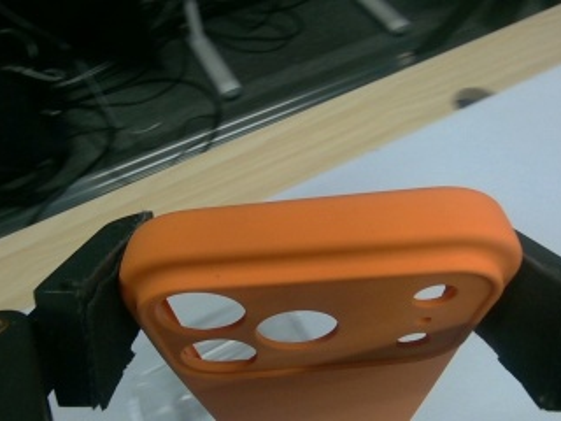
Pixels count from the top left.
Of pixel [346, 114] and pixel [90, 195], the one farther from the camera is pixel [90, 195].
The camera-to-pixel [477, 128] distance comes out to 14.8 inches.
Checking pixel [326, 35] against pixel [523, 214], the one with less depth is pixel [523, 214].
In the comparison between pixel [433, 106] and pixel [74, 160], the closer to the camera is pixel [433, 106].
